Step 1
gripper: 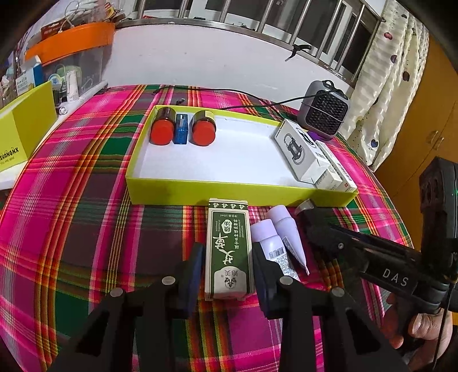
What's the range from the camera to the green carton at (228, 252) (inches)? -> ~4.2 in
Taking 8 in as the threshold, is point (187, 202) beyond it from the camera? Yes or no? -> No
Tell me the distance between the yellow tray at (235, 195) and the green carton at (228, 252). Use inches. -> ~2.5 in
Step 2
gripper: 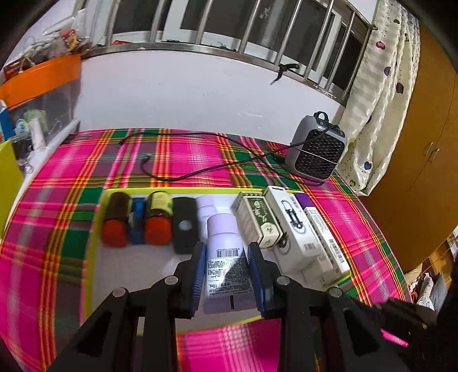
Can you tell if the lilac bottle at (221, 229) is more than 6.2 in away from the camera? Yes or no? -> No
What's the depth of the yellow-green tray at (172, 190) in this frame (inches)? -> ~7.8 in
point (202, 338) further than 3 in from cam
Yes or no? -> Yes
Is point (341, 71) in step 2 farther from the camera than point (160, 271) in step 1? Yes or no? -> Yes
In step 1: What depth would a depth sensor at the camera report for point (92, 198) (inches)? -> ~5.4 in
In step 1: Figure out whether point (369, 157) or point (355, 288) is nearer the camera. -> Point (355, 288)
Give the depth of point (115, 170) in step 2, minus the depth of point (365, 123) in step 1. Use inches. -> -14.0 in
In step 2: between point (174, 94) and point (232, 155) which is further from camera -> Point (174, 94)
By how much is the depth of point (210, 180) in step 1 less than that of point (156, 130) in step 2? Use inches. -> 6.9 in
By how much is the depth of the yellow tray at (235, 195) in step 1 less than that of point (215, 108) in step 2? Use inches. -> 14.5 in
